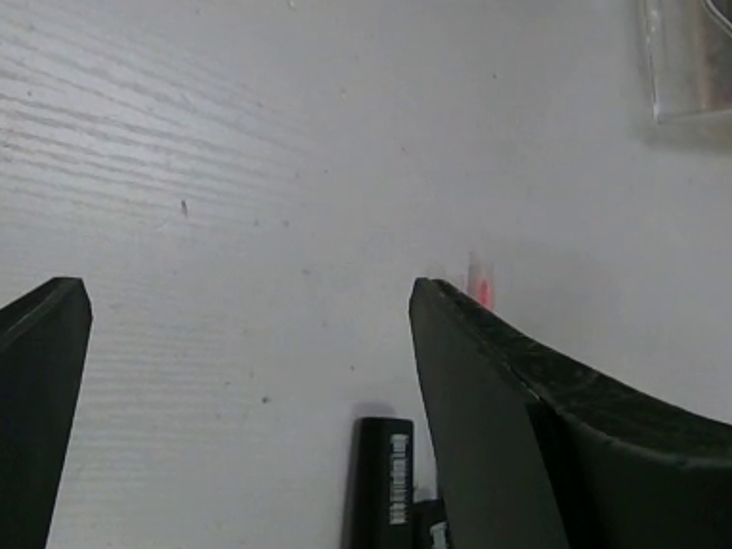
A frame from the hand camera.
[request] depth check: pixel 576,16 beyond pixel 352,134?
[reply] Yes
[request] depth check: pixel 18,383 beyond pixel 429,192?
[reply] No
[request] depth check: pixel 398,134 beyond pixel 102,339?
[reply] Yes
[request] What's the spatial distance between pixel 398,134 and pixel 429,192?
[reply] Approximately 3.0cm
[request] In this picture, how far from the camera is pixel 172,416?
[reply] Approximately 23.4cm
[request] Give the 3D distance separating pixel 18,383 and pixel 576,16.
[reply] Approximately 39.8cm
